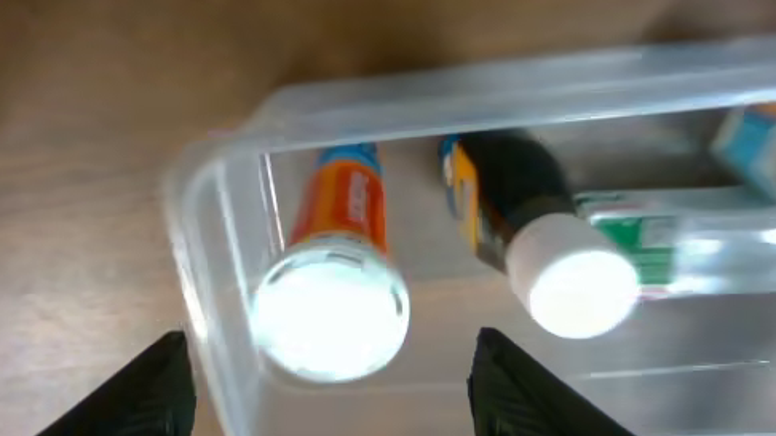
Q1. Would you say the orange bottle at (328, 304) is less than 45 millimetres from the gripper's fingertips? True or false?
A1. True

